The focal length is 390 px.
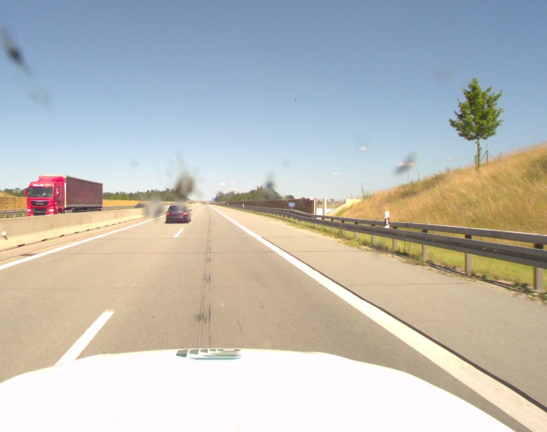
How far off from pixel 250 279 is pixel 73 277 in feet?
11.8

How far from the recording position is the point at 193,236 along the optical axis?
56.6ft

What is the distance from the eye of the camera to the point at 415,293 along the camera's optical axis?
688 cm

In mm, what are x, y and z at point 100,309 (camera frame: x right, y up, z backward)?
(-2474, -1309, -5290)

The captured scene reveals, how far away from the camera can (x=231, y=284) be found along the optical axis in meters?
7.21

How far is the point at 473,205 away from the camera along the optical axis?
64.3ft

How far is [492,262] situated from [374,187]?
75.6 ft

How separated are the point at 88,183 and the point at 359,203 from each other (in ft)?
91.3

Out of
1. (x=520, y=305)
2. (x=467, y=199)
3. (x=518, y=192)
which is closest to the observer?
(x=520, y=305)

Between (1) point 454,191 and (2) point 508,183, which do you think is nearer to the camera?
(2) point 508,183

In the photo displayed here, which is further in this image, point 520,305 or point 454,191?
point 454,191

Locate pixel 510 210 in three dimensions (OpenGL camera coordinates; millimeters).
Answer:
(8832, 248, -17179)

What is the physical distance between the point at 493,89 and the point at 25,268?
2436 centimetres

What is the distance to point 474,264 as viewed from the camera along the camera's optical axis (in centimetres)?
1055

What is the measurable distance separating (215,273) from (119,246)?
20.6 ft

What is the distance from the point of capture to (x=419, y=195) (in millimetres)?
24880

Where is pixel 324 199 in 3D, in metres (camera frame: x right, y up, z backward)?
(3.95, 1.39, -34.79)

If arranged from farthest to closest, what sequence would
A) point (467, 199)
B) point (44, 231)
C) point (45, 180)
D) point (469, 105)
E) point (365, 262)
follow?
point (45, 180) > point (469, 105) > point (467, 199) > point (44, 231) > point (365, 262)

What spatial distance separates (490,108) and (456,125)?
1691mm

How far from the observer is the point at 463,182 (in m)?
22.7

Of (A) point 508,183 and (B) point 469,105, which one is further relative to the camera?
(B) point 469,105

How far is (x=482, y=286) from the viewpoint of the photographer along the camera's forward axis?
7.62 m

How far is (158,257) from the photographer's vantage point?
10494 mm
